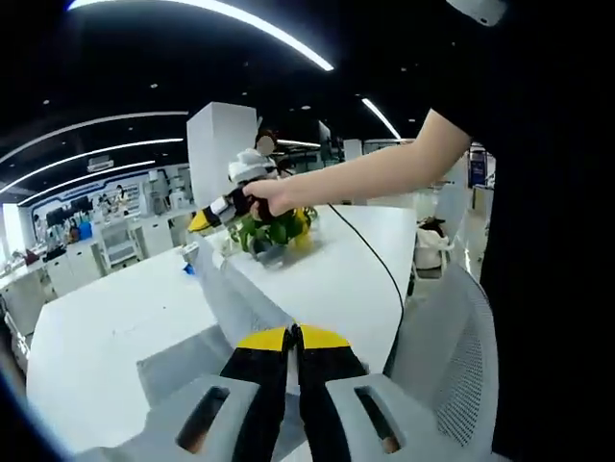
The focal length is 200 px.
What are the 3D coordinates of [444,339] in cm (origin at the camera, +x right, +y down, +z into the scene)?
(22.3, 16.2, 22.3)

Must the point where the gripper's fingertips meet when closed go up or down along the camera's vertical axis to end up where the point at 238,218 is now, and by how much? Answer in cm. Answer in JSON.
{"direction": "up", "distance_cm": 8.1}

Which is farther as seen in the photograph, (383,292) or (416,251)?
(416,251)

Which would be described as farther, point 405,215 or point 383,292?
point 405,215

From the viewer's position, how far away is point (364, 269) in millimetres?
672

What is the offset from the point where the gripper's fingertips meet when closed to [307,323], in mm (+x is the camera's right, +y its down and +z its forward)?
(22, 157, 316)

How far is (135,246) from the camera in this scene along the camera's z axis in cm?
203.0

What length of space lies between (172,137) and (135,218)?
280.5 cm

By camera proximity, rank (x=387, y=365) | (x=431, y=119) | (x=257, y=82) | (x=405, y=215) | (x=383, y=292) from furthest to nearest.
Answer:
(x=257, y=82)
(x=405, y=215)
(x=383, y=292)
(x=387, y=365)
(x=431, y=119)

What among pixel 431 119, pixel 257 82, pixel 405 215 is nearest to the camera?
pixel 431 119

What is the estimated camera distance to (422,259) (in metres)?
1.005

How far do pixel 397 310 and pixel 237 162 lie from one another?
19.57 inches

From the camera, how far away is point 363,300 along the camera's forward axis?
1.646 feet

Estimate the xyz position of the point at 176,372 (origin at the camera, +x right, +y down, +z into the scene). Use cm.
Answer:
(-24.8, 27.8, 28.1)

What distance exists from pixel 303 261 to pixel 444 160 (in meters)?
0.615

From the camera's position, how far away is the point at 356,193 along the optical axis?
0.310m

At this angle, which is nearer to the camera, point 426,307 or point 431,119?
point 431,119

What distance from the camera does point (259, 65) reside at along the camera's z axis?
2.190 meters

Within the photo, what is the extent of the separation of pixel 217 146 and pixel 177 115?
154.8 centimetres

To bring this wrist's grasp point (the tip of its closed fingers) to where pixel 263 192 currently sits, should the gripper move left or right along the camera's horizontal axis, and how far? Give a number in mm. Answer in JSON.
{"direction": "left", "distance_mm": 59}

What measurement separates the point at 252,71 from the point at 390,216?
9.461ft

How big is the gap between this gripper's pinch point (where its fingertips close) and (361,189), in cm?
23.7

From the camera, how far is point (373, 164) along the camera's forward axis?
287 millimetres

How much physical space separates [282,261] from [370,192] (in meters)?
0.548

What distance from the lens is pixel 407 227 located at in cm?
106.6

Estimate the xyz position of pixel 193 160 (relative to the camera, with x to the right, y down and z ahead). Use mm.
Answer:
(-2120, -1477, 3487)

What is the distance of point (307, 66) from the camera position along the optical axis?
233.2cm
